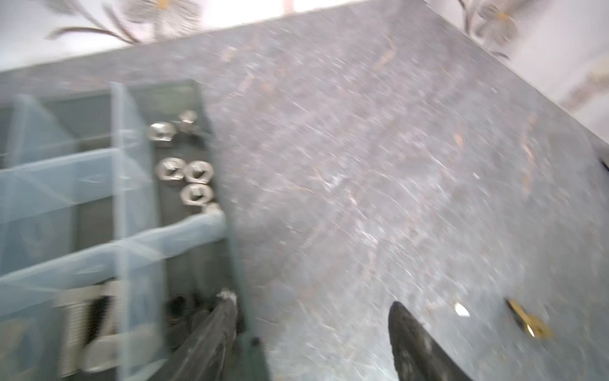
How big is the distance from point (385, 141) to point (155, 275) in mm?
271

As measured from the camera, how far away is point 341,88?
1.015 feet

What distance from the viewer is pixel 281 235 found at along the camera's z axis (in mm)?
204

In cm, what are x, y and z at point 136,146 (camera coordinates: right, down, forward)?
(-15.3, -3.4, 18.8)

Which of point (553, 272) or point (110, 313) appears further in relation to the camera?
point (553, 272)

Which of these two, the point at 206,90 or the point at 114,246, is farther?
the point at 206,90

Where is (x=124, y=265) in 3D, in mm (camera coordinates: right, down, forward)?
(-111, 44, 127)

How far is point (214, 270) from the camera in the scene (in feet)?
0.590

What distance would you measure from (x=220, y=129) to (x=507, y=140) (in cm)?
40.3

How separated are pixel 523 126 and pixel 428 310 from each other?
33.4cm

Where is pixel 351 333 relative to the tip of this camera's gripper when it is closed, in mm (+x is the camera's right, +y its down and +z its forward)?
(35, 63, 82)

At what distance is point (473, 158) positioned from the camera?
0.288 meters

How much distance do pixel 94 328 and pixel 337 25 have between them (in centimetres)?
47.7

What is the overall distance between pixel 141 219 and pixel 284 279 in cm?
12.0

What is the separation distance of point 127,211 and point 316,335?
0.540 feet

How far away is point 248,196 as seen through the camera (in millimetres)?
217

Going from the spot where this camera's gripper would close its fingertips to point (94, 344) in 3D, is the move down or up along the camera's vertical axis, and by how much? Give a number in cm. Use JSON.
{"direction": "down", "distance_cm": 2.9}

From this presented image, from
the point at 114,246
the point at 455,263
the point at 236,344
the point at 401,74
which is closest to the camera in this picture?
the point at 114,246

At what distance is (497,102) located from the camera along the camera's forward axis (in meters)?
0.354

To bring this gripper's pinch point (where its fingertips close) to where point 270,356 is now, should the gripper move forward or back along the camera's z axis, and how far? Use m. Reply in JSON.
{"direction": "forward", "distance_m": 0.067}

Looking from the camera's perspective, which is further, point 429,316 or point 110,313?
point 429,316

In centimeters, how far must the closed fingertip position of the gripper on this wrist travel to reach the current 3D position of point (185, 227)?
10.4

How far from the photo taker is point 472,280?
0.699ft

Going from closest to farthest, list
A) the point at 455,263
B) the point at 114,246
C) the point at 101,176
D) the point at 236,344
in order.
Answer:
the point at 114,246 → the point at 236,344 → the point at 101,176 → the point at 455,263

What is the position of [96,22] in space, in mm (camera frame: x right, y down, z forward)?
(-286, -208, 285)

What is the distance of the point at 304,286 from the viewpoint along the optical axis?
187 millimetres

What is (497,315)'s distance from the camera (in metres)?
0.201
